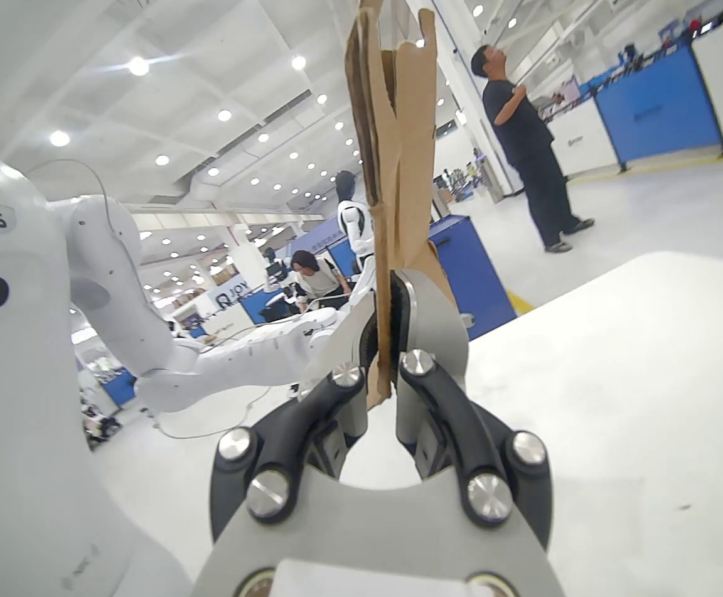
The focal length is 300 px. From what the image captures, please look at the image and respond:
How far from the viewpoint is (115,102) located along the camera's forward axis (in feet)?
11.33

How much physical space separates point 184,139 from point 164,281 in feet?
8.65

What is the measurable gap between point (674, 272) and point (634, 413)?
1.239 ft

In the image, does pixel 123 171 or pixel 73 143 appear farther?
pixel 123 171

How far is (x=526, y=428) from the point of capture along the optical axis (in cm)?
41.7

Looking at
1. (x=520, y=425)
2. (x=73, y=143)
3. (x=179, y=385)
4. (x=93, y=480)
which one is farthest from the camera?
(x=73, y=143)

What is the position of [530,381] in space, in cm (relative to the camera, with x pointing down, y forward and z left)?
(13.9, 49.2, -28.9)

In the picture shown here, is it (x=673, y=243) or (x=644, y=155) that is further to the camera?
(x=644, y=155)

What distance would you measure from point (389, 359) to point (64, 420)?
1.042ft

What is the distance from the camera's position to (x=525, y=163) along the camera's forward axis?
2.32 m

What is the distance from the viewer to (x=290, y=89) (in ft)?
15.95

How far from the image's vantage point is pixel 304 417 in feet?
0.25

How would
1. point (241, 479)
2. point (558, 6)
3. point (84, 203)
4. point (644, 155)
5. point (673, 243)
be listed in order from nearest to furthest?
point (241, 479) → point (84, 203) → point (673, 243) → point (644, 155) → point (558, 6)

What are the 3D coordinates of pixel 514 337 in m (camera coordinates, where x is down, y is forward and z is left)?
(0.082, 0.625, -0.333)

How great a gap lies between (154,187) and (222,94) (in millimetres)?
2044

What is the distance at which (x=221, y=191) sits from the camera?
20.045 feet

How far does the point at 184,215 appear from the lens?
562.6cm

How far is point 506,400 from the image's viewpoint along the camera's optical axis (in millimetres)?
483

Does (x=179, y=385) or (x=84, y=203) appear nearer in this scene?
(x=84, y=203)

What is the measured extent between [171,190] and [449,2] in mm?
5220

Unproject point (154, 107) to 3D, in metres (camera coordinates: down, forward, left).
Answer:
(-2.525, 3.839, 2.725)

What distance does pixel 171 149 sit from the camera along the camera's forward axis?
464.4 cm

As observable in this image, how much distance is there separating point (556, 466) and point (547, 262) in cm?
252.9
